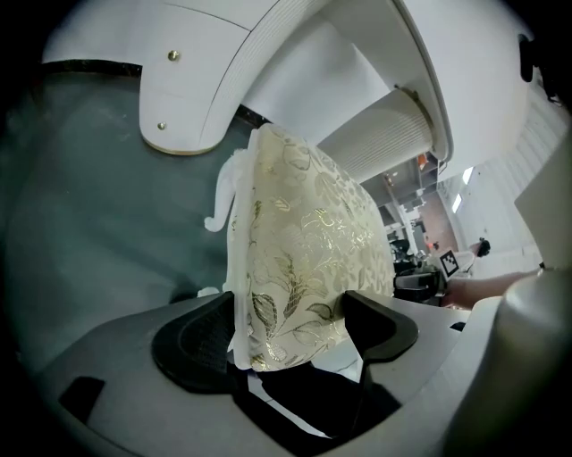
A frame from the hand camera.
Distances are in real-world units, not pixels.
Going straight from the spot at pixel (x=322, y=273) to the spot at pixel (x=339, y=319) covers 4 cm.
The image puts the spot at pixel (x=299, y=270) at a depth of 8 cm.
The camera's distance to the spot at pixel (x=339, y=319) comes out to 8 cm.
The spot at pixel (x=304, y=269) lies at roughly 8 cm from the camera.
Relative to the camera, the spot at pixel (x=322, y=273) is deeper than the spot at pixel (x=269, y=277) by 2 cm.
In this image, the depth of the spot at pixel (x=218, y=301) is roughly 6 cm.
